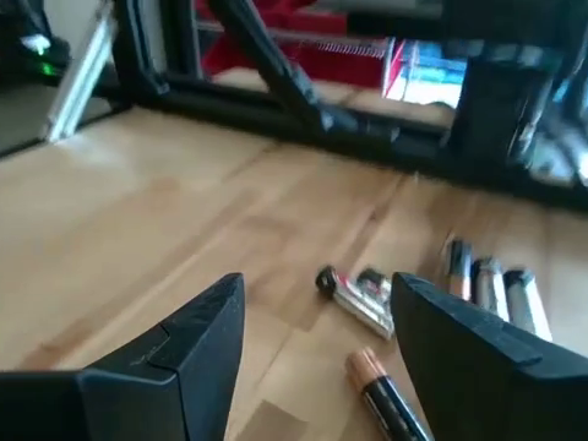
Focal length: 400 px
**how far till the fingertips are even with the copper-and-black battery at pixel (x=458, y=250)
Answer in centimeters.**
10.7 cm

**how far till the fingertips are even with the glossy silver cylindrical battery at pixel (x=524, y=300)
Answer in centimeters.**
7.0 cm

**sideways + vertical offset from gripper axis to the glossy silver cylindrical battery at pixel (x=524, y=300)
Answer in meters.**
right by 0.106 m / down by 0.048 m

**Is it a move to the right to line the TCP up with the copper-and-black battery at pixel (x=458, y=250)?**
yes

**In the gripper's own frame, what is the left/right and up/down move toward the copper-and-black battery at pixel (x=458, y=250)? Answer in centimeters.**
right by 8.7 cm / down by 3.8 cm

